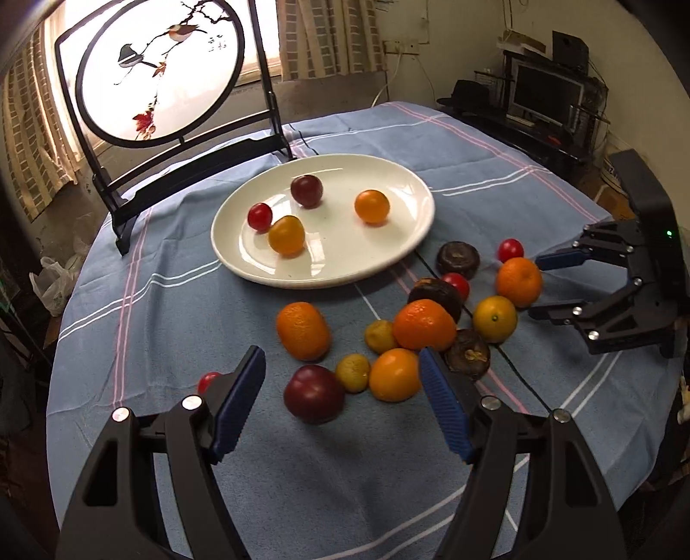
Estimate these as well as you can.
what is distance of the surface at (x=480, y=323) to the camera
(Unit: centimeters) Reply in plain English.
Estimated at 17.8 centimetres.
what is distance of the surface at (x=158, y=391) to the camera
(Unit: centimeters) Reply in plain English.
Estimated at 18.0 centimetres.
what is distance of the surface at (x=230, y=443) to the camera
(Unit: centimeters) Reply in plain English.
Estimated at 6.8 centimetres.
